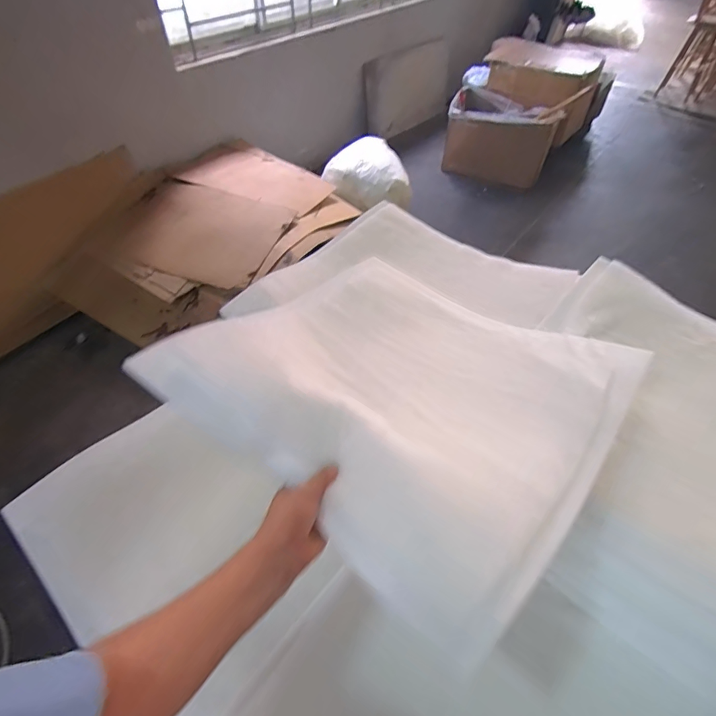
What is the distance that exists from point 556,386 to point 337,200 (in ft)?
7.05

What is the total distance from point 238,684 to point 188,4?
2.67 m

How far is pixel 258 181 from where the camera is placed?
2.46 m

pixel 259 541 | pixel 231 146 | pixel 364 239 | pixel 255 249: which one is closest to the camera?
pixel 259 541

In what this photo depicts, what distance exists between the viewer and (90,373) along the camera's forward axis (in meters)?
2.25

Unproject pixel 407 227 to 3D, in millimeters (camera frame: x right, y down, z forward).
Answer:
(126, -332, 1085)

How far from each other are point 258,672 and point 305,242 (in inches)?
74.26

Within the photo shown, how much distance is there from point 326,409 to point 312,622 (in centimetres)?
31.9

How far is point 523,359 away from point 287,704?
0.60 m

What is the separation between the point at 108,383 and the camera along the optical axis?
88.34 inches

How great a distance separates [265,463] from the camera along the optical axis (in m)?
0.59

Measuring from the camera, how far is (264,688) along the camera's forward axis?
22.26 inches

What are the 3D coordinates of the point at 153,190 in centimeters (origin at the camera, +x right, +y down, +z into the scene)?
(-114.2, -93.6, 238.1)

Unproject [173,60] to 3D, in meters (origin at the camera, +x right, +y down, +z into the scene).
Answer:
(-0.897, -1.445, 2.074)

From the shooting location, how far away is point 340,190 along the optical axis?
8.768ft

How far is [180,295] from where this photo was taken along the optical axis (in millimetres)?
2037

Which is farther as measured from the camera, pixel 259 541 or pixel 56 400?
pixel 56 400

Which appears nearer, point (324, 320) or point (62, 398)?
point (324, 320)

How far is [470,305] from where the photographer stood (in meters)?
0.93

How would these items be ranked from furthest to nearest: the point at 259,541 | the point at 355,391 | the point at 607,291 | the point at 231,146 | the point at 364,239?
the point at 231,146 > the point at 364,239 > the point at 607,291 > the point at 355,391 > the point at 259,541

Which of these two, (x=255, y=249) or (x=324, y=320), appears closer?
(x=324, y=320)

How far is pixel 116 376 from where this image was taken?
226.8cm

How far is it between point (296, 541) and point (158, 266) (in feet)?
6.47
